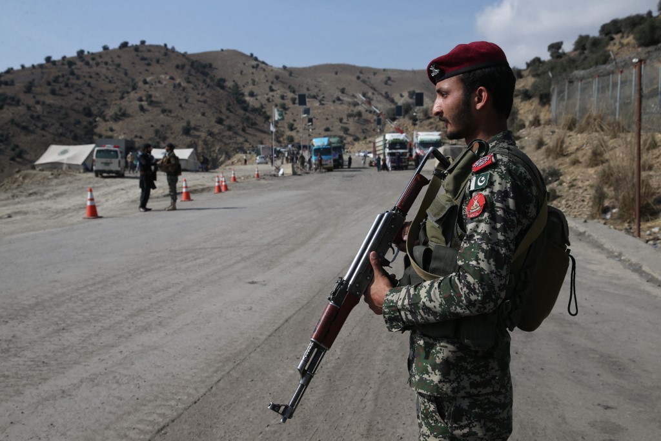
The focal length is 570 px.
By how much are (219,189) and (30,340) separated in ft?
63.0

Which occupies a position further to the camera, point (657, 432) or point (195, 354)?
point (195, 354)

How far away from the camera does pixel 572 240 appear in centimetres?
1077

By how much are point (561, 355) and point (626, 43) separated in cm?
4755

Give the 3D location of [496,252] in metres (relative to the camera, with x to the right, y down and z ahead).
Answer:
(0.50, 0.10, 1.71)

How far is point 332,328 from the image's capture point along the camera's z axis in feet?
7.35

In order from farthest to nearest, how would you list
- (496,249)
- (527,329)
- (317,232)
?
1. (317,232)
2. (527,329)
3. (496,249)

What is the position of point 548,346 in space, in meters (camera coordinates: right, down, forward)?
(2.02, 1.17, 5.29)

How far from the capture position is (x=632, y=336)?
223 inches

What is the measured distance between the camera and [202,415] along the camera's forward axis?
3861mm

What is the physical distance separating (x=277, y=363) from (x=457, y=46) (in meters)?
3.42

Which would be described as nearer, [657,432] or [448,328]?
[448,328]

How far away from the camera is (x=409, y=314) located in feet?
6.16

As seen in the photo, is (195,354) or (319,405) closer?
(319,405)

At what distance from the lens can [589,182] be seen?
49.5 feet

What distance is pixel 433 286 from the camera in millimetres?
1824

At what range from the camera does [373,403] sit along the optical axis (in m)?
4.08

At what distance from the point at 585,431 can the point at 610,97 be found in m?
19.3

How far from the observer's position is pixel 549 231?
1.92 metres

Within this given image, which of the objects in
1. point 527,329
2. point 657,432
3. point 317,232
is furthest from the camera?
point 317,232

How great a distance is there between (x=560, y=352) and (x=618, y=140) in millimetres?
13491

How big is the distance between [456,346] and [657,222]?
10.6m

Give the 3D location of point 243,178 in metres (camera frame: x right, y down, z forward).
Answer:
(-5.33, -2.59, 35.09)
